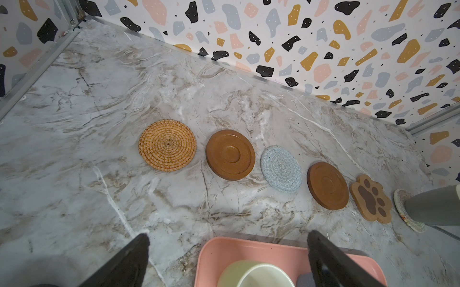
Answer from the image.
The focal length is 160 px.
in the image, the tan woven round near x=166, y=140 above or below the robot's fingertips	above
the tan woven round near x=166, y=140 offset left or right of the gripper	left 0.12 m
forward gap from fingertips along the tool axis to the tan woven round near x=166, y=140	0.24 m
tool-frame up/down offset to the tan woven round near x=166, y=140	down 0.04 m
